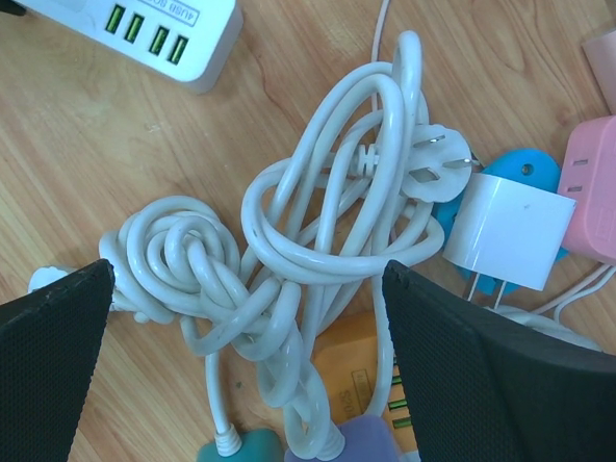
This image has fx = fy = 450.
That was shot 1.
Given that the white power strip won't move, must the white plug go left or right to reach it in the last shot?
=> Left
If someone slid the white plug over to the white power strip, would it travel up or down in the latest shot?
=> Up
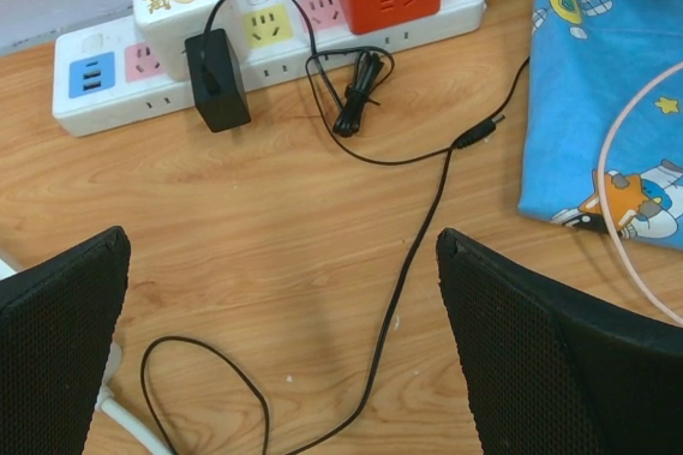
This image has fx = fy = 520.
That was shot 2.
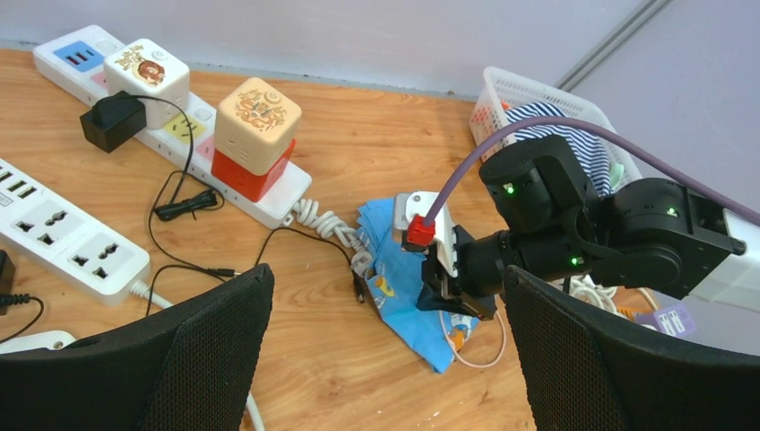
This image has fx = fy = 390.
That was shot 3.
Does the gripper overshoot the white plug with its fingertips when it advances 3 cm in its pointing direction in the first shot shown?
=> No
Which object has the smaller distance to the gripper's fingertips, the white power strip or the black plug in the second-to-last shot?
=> The black plug
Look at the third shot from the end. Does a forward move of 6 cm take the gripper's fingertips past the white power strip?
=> No
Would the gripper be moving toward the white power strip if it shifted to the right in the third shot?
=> No
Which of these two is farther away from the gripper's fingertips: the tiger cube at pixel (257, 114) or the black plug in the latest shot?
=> The black plug
